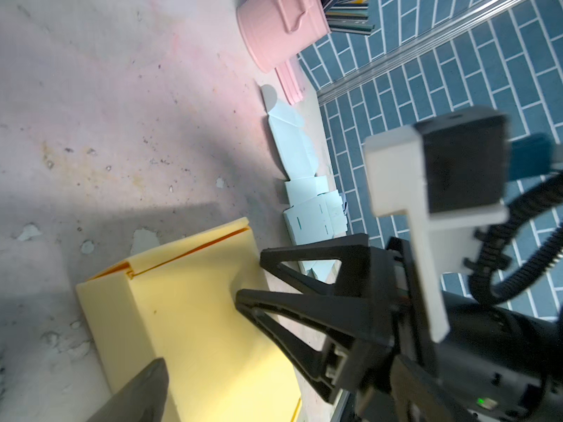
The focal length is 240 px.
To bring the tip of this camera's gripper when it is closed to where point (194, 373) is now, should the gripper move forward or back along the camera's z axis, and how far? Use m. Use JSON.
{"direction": "forward", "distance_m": 0.020}

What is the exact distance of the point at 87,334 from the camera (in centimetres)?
11.4

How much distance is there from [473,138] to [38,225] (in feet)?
0.604

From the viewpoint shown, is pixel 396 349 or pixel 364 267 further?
pixel 364 267

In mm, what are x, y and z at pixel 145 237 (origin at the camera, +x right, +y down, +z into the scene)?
(-90, 17, 155)

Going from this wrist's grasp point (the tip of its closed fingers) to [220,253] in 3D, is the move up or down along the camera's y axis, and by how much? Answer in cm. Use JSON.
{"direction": "up", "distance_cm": 3.2}

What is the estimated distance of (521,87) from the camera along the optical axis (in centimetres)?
63.3

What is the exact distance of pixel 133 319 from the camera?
0.098m

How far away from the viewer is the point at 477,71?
26.80 inches

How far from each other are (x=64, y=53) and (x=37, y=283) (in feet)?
0.408

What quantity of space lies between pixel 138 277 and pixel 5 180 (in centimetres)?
7.4

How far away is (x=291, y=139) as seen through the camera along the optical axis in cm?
45.9

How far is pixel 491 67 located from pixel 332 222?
58.4 cm

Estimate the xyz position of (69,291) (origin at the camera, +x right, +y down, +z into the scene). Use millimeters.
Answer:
(-105, 37, 113)

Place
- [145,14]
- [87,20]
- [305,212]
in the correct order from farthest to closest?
[305,212], [145,14], [87,20]

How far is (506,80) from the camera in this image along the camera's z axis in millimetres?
649

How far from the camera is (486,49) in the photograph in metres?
0.677

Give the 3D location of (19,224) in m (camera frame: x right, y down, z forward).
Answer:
(-0.118, 0.005, 0.105)

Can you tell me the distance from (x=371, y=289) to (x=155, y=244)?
14.0 cm

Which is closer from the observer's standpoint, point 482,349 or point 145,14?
point 482,349

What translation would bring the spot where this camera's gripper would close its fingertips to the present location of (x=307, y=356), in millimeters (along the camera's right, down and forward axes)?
(18, 25, 49)

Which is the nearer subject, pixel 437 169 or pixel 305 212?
pixel 437 169

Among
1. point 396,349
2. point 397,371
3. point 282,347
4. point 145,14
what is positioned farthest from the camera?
point 145,14

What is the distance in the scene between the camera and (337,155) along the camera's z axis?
2.735ft

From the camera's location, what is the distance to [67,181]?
4.96 inches

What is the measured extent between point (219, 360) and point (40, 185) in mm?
123

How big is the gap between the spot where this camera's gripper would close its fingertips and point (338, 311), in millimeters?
41
